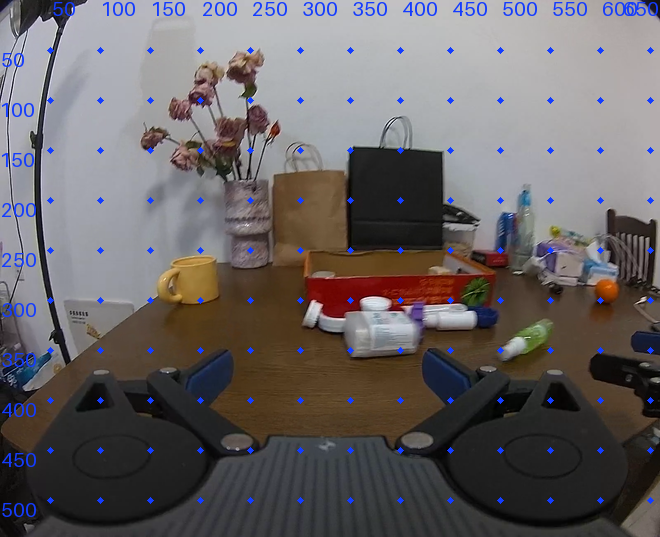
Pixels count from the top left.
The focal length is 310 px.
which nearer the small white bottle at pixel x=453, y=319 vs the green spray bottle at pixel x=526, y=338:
The green spray bottle.
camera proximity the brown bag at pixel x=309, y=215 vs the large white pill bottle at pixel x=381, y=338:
The large white pill bottle.
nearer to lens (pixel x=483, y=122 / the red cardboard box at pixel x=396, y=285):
The red cardboard box at pixel x=396, y=285.
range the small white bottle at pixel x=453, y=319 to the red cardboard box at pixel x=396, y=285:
0.106 m.
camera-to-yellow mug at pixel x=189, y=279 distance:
0.535 m.
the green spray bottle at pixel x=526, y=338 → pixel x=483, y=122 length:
0.786 m.
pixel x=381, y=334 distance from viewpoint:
0.352 m.
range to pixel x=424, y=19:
0.720 m.
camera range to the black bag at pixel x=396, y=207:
0.782 m.
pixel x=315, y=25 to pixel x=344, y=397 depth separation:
0.446 m.
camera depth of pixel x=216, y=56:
0.761 m.
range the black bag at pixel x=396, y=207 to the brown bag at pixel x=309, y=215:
0.235 m.
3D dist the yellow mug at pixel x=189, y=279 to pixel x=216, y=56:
0.756 m.
